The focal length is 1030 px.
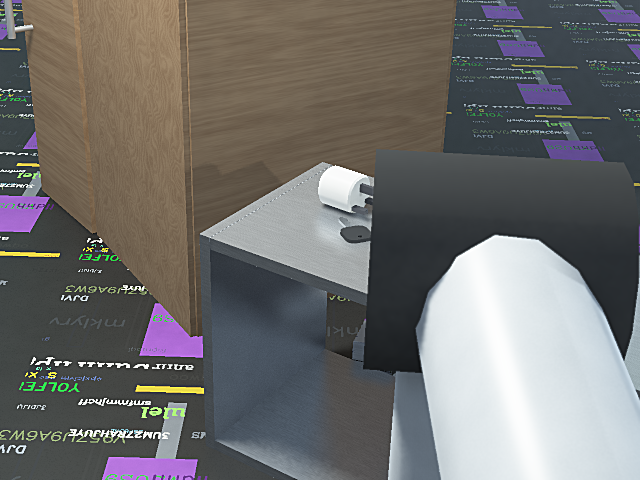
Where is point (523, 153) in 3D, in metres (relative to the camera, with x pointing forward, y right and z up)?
(1.746, 0.345, 0.146)

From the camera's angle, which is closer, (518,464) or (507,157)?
(518,464)

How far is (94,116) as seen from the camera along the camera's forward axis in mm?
1337

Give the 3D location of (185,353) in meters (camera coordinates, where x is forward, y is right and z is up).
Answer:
(1.193, -0.156, -0.131)

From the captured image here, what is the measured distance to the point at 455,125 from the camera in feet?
6.073

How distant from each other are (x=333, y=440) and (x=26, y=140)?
0.935 metres

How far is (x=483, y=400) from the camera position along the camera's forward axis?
0.379 m

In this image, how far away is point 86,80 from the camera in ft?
4.368

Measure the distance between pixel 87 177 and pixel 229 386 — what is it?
0.490m

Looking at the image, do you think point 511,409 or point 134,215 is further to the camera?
point 134,215

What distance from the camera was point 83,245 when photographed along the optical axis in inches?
55.73

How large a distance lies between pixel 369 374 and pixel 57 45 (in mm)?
612

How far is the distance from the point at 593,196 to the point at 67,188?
112.5 cm

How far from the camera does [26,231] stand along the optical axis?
144.7cm

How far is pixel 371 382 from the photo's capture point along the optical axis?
1.133 m

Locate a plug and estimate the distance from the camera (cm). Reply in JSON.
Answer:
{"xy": [345, 190], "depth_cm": 96.3}

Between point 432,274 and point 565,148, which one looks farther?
point 565,148

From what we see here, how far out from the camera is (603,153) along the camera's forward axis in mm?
1756
